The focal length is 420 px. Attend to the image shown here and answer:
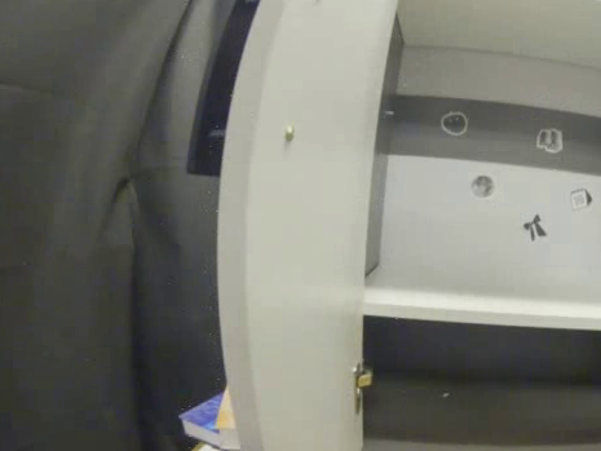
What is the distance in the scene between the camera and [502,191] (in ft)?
2.00

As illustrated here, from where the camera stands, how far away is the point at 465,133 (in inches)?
24.61

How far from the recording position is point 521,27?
500 millimetres

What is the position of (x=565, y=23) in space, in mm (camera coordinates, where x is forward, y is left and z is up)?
(448, -342, 358)

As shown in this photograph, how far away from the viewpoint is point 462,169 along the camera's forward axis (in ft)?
2.06

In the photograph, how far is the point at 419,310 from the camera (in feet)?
1.31

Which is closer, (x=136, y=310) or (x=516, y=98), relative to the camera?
(x=516, y=98)

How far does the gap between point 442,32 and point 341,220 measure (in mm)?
476

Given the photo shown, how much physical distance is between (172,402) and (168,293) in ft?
1.13

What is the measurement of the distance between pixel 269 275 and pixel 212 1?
49.32 inches

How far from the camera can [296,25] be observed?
0.621ft

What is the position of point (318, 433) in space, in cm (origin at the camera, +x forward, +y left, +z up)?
(27.1, -0.3, -17.1)

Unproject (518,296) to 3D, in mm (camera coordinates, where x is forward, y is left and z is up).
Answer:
(452, -269, -99)

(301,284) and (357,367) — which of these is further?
(357,367)

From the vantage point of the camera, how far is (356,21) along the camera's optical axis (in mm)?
285

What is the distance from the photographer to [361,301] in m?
0.41

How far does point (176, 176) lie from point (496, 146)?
2.591 feet

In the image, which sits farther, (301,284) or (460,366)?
(460,366)

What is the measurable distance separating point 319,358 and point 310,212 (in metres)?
0.12

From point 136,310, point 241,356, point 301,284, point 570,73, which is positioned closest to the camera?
point 241,356

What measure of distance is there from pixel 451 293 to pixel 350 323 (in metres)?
0.17

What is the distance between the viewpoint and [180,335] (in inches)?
41.21

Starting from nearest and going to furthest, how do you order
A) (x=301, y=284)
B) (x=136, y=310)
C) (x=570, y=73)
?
1. (x=301, y=284)
2. (x=570, y=73)
3. (x=136, y=310)
